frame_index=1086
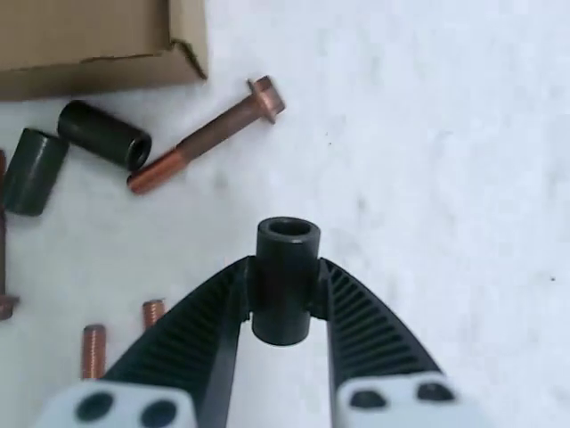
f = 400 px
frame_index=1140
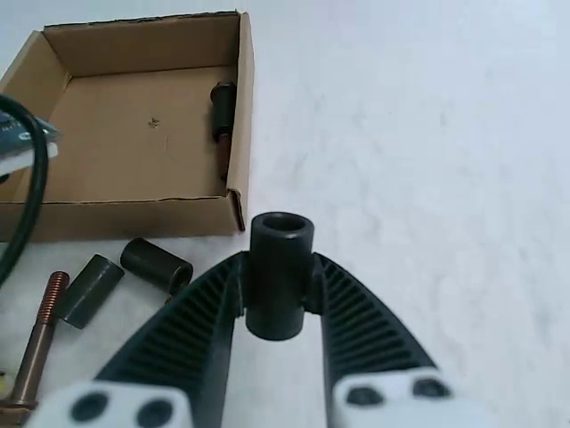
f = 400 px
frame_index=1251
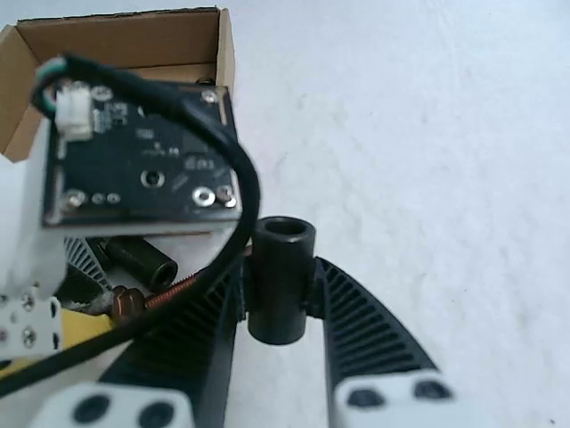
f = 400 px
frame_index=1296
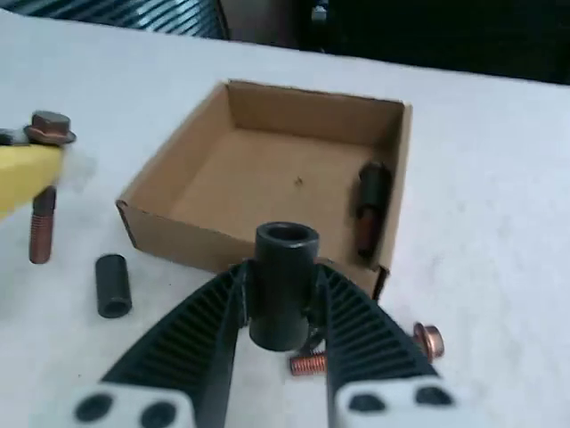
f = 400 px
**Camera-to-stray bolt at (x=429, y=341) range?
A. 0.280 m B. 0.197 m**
B

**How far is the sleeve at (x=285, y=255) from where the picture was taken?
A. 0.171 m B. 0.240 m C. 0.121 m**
C

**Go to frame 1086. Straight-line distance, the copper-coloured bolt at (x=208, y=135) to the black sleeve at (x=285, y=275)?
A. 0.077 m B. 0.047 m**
A

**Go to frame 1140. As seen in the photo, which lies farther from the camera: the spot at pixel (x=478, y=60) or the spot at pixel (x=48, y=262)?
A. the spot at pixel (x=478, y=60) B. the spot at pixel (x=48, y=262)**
A

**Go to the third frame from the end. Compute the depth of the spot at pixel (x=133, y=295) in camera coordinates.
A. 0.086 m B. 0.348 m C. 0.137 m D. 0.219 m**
D

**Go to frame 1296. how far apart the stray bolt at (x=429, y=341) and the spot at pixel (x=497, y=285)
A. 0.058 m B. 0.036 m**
A

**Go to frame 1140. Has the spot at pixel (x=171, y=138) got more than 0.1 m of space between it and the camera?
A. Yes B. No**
A

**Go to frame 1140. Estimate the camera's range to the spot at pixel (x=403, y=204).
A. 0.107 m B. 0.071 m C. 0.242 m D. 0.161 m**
C

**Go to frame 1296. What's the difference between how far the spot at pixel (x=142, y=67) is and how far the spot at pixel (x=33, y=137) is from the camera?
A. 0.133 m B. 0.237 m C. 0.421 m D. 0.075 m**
B

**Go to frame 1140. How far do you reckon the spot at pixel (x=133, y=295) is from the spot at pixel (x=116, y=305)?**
0.010 m.

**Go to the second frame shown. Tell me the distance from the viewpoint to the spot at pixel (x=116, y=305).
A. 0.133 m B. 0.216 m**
B

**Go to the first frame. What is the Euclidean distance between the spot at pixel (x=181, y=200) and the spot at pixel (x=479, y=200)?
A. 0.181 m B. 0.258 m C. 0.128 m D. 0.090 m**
C

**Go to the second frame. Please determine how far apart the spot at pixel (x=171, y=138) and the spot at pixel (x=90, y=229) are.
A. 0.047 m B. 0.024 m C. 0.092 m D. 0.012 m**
C

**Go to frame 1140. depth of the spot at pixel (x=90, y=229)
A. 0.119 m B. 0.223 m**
B

